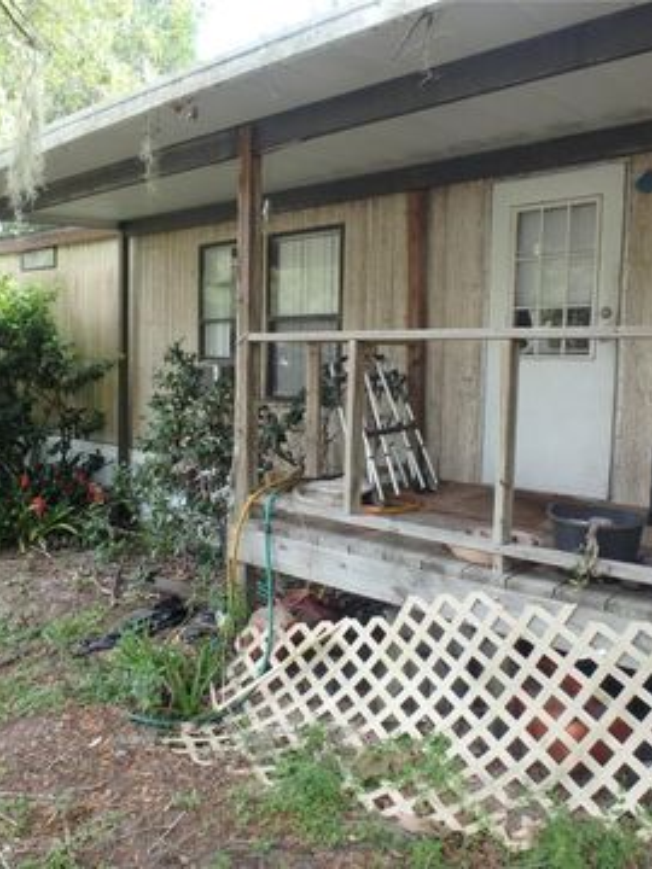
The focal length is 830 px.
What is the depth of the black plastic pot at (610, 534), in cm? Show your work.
Endpoints: (548, 519), (643, 536)
Real span ≈ 38.4 cm
Span in the image = sqrt((643 - 548)^2 + (536 - 519)^2) = 97 px
Depth = focal length * real span / span in the image = 830 * 38.4 / 97 = 328.6 cm
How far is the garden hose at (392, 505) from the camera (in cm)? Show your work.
Endpoints: (362, 512), (422, 503)
Real span ≈ 32.3 cm
Span in the image = sqrt((422 - 362)^2 + (512 - 503)^2) = 61 px
Depth = focal length * real span / span in the image = 830 * 32.3 / 61 = 439.5 cm
